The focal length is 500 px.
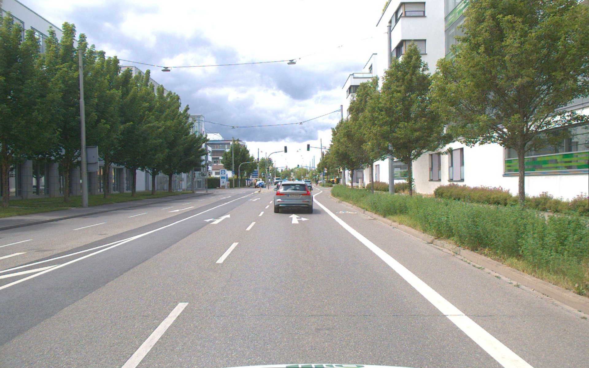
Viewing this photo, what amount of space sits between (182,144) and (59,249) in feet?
144

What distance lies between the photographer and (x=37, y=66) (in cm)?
2739

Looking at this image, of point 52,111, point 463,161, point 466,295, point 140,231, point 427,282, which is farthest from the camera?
point 463,161

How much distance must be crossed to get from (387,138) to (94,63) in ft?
81.3

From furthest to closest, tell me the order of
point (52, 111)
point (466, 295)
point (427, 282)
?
point (52, 111) → point (427, 282) → point (466, 295)

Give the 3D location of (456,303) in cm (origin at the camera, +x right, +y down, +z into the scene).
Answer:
(196, 145, 618)

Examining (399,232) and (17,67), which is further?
(17,67)

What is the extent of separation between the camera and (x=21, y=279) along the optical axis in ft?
26.1

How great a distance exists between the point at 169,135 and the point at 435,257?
45.4 metres

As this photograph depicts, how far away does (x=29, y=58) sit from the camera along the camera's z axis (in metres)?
28.0

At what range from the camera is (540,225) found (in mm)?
8806

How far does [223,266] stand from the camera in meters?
8.67

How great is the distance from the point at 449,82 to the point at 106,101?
29.4 metres

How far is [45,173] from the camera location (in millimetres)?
46659

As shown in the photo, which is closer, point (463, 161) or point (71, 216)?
point (71, 216)

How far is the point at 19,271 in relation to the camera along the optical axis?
8.94 meters

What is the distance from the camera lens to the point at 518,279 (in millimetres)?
7606

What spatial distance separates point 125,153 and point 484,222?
37124 millimetres

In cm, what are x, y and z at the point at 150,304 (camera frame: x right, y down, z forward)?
(-186, 147, 620)

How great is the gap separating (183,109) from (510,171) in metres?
47.3

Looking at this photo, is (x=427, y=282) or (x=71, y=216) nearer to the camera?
(x=427, y=282)

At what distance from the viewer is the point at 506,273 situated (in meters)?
8.08

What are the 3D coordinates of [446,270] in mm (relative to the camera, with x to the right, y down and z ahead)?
(2475, 1442, 8353)
